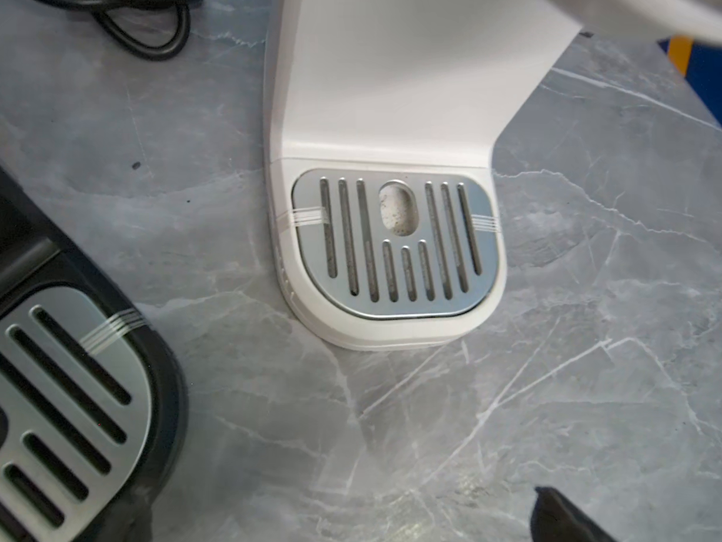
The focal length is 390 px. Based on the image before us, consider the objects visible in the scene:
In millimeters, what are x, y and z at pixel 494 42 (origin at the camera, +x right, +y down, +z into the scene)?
(51, -82, 157)

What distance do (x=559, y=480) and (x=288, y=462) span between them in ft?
0.44

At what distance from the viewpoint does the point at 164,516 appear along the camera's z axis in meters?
0.15

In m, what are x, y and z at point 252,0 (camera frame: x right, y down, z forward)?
(-0.068, -0.157, 0.249)

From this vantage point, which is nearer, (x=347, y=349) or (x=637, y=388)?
(x=347, y=349)

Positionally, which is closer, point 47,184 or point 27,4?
point 47,184

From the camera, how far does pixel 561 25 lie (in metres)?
0.15

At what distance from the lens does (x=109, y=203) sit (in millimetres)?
182

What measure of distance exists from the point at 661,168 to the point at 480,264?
201mm

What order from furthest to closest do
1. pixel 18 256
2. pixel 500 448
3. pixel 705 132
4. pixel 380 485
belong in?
1. pixel 705 132
2. pixel 500 448
3. pixel 380 485
4. pixel 18 256

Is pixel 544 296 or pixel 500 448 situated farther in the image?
pixel 544 296

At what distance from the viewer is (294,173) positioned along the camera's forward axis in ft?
0.61

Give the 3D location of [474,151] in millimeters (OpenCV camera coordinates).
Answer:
(59, -58, 214)

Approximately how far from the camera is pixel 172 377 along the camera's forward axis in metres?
0.15

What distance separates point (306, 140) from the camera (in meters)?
0.19

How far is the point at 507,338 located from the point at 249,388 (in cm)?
13.5

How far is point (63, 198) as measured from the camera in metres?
0.18

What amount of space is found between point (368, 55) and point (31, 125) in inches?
6.43

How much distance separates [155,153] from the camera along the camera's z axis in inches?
7.74

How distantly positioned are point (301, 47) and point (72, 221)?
12.5 cm

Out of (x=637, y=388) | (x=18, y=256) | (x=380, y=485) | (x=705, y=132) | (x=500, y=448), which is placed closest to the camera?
(x=18, y=256)

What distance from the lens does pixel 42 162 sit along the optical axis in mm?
180

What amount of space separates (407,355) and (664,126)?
281 millimetres
